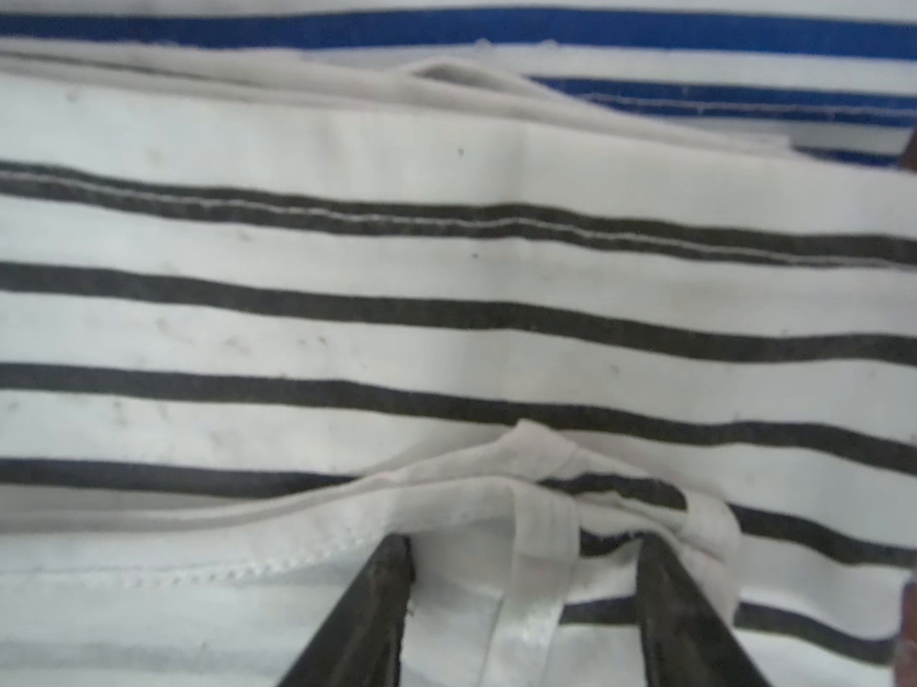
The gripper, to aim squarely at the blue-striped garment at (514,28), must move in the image up.
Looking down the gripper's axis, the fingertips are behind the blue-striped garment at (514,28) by 0.9 in.
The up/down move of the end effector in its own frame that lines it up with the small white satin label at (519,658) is 0.3 in down.
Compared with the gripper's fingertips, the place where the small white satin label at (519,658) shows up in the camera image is lower.
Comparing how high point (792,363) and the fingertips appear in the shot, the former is higher.
